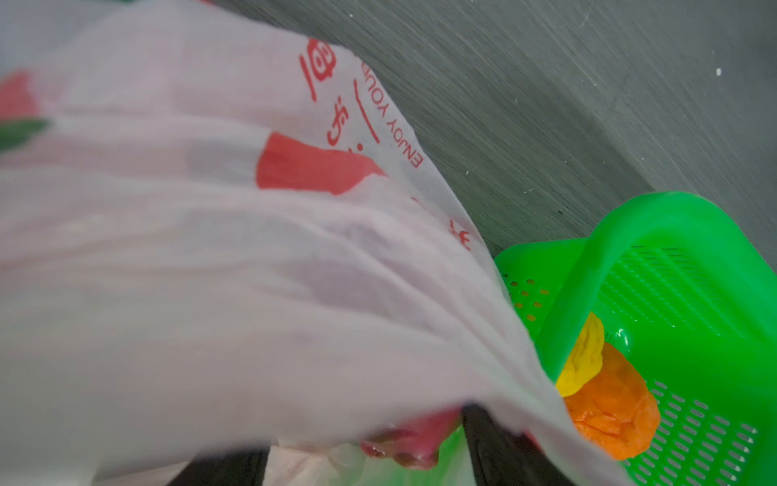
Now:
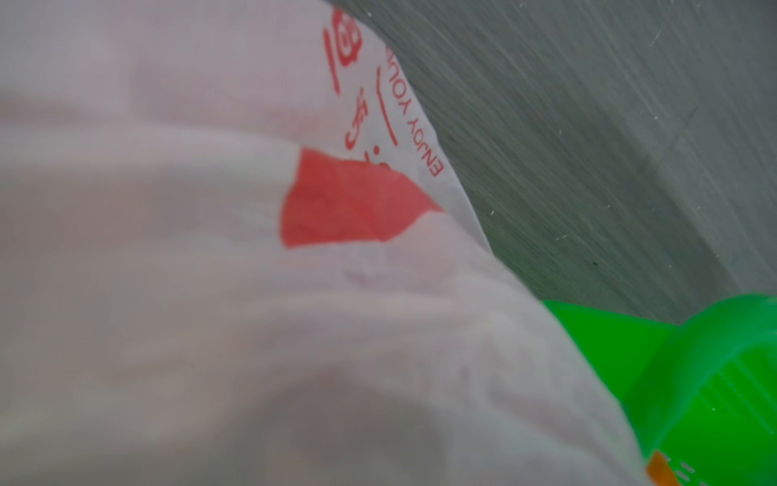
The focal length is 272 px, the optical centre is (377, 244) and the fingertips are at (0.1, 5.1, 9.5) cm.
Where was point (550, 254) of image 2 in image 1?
[521, 206]
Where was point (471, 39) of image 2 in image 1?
[434, 30]
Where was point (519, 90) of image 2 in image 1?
[478, 68]
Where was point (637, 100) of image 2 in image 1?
[577, 71]
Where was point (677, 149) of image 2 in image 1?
[617, 110]
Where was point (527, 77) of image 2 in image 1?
[484, 58]
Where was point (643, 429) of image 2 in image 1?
[574, 300]
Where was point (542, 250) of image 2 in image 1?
[513, 202]
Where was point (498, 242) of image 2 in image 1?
[474, 197]
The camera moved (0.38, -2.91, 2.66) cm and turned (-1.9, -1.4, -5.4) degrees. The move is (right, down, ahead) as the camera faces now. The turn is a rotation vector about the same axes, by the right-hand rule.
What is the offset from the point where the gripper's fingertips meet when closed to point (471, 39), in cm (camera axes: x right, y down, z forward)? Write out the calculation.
In image 1: (434, 30)
Lens distortion: small, but non-square pixels can throw off triangulation
Estimated depth ≈ 13.5 cm
Right of the camera ≈ 4.7 cm
Down from the camera ≈ -9.5 cm
Offset = (right, down, depth) − fingertips = (4.7, -9.5, 13.5) − (0.1, 5.1, 9.5) = (4.6, -14.6, 4.0) cm
Between the fingers? no
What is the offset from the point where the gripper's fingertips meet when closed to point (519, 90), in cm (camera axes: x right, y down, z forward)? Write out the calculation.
In image 1: (478, 68)
Lens distortion: small, but non-square pixels can throw off triangulation
Estimated depth ≈ 14.7 cm
Right of the camera ≈ 7.7 cm
Down from the camera ≈ -7.8 cm
Offset = (right, down, depth) − fingertips = (7.7, -7.8, 14.7) − (0.1, 5.1, 9.5) = (7.6, -12.9, 5.2) cm
Between the fingers? no
